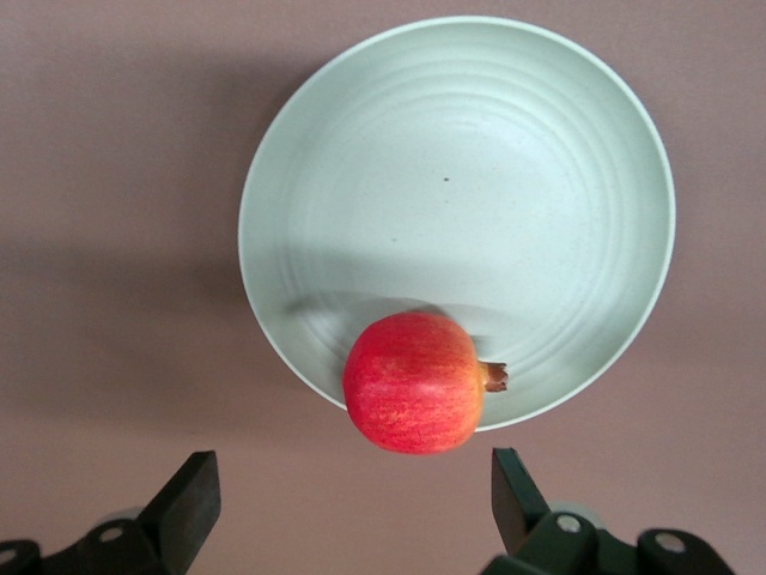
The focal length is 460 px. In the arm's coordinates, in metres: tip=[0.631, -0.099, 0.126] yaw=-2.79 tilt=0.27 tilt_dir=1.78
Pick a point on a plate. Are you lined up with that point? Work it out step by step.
Plate: at (479, 180)
Where the gripper would land: (368, 349)
Error right in the picture ~ 0.057 m
Error up in the picture ~ 0.078 m
Picture right, in the arm's axes = (cos(yaw), sin(yaw)) = (cos(-2.79), sin(-2.79)) = (-0.939, -0.344)
Picture up, in the arm's axes = (-sin(yaw), cos(yaw)) = (0.344, -0.939)
Move = error right * picture right + error up * picture up = 0.057 * (-0.939, -0.344) + 0.078 * (0.344, -0.939) = (-0.027, -0.093) m
Target = tip + move = (0.631, -0.099) + (-0.027, -0.093) = (0.604, -0.192) m
Distance to move = sqrt((-0.027)**2 + (-0.093)**2) = 0.097 m
Lined up (within 0.02 m)? 0.097 >= 0.02, so no
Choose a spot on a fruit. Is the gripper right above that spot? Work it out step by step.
Fruit: at (413, 381)
Where the gripper would land: (368, 349)
Error right in the picture ~ 0.022 m
Error up in the picture ~ -0.009 m
Picture right, in the arm's axes = (cos(yaw), sin(yaw)) = (cos(-2.79), sin(-2.79)) = (-0.939, -0.344)
Picture up, in the arm's axes = (-sin(yaw), cos(yaw)) = (0.344, -0.939)
Move = error right * picture right + error up * picture up = 0.022 * (-0.939, -0.344) + (-0.009) * (0.344, -0.939) = (-0.024, 0.001) m
Target = tip + move = (0.631, -0.099) + (-0.024, 0.001) = (0.607, -0.098) m
Distance to move = sqrt((-0.024)**2 + 0.001**2) = 0.024 m
Lined up (within 0.02 m)? 0.024 >= 0.02, so no
